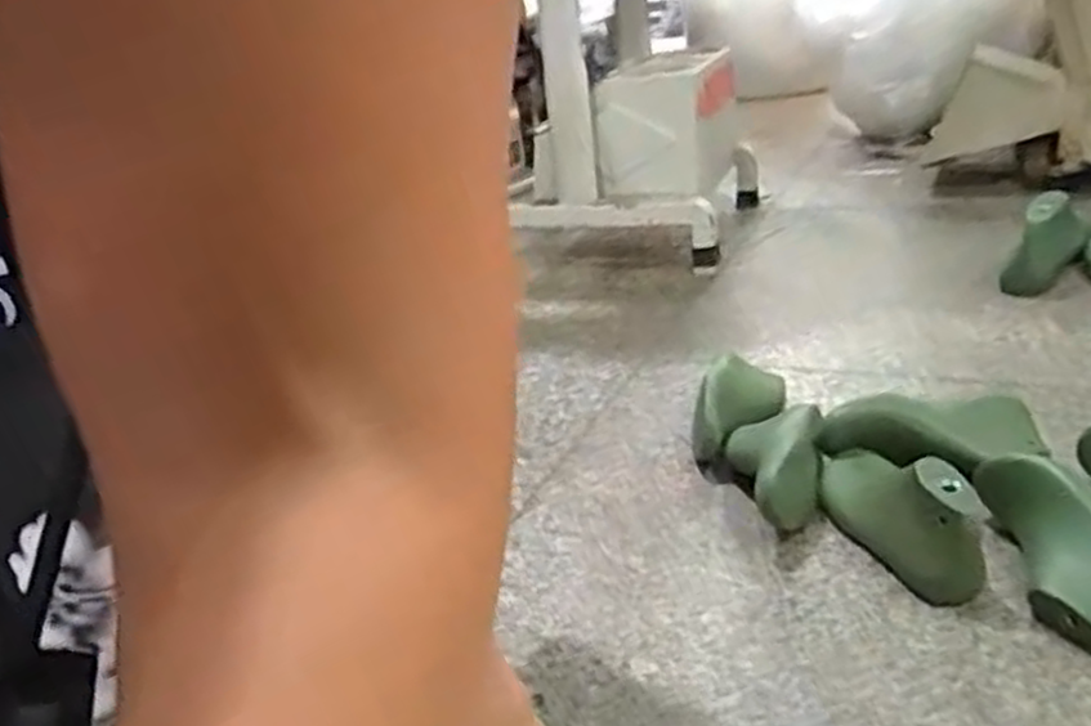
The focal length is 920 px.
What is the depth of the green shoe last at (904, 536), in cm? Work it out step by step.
Edge pixels: (824, 455), (982, 589)
Actual span ≈ 15.8 cm
Apparent span = √((982 - 824)² + (589 - 455)²) = 207 px
Depth = focal length × actual span / apparent span = 920 × 15.8 / 207 = 70.2 cm
